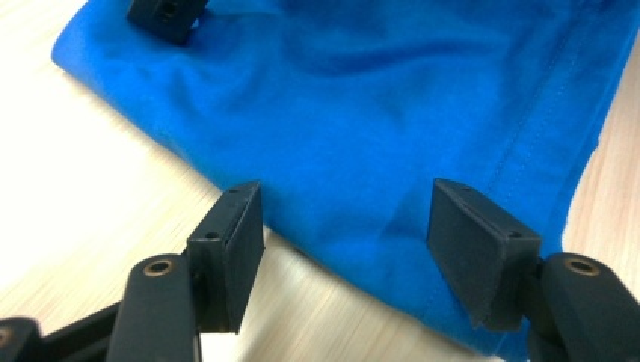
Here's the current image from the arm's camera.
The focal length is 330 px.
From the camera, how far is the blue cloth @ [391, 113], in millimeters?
Somewhere near 125 mm.

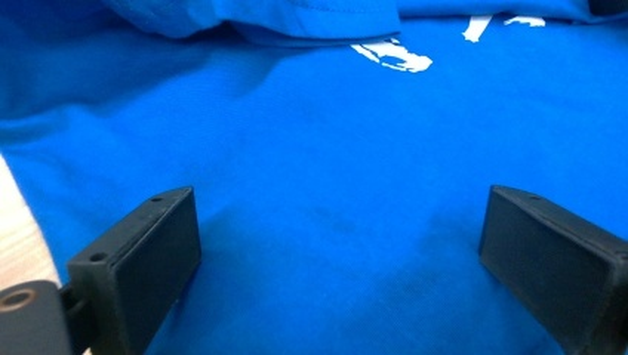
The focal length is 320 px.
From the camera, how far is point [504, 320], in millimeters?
Somewhere near 86 mm.

